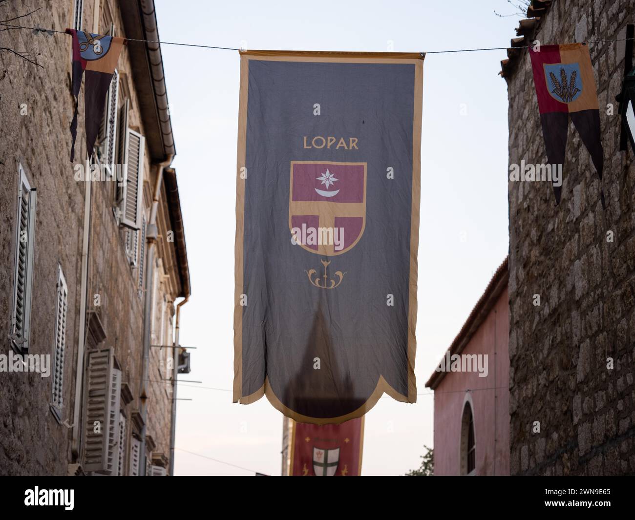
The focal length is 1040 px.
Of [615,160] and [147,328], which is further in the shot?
[147,328]

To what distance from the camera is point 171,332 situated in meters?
21.6

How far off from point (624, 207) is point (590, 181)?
2.97ft

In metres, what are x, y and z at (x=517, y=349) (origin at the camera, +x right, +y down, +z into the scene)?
(2.03, 0.91, 10.60)

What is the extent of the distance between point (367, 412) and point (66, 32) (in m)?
3.62

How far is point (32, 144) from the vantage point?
7.78 meters

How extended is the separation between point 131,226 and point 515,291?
16.3ft

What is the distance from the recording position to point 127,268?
543 inches

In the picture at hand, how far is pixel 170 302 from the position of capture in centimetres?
2114

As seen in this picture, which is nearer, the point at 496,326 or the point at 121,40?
the point at 121,40

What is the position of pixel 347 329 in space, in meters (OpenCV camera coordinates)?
(0.22, 0.53, 7.91)

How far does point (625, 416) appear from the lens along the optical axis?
7379mm

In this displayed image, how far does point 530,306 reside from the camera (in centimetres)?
1012

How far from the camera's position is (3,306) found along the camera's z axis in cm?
683

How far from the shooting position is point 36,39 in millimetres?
7781

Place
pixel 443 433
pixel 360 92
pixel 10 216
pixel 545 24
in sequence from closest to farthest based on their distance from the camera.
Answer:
pixel 10 216
pixel 360 92
pixel 545 24
pixel 443 433

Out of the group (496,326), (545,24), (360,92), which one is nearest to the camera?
(360,92)

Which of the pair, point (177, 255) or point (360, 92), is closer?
point (360, 92)

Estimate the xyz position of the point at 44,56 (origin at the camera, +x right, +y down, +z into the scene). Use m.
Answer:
(-2.14, -1.59, 8.16)

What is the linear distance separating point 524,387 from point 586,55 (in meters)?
3.76

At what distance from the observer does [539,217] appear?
9906 millimetres

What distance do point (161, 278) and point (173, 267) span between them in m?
1.22

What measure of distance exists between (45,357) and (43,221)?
1.08 m
